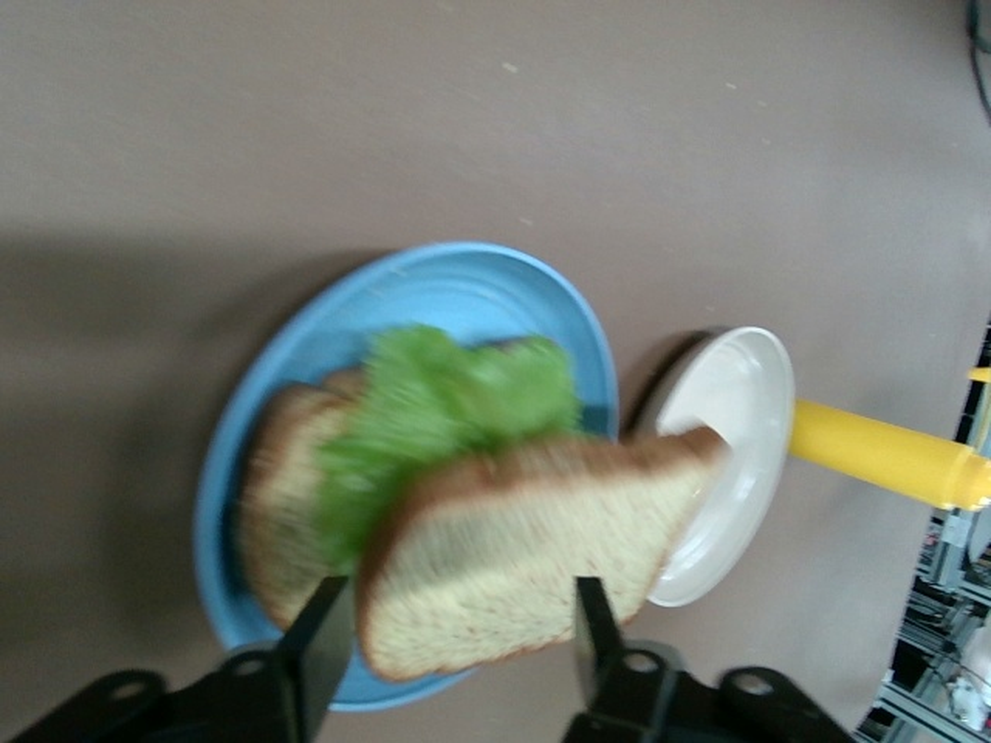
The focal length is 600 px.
(1) So is the yellow squeeze bottle at [926, 468] left of the fingers, or right of them?
Solution: Right
(2) Wrist camera view: which way, up or down, to aim the gripper at the blue plate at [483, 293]?
Solution: Up
(3) Fingertips to the bread slice at [469, 568], what's the distance? [metres]
Solution: About 0.040 metres
(4) What lateral offset do the fingertips have to make up to be aligned with the blue plate? [metres]
Solution: Right: 0.003 metres
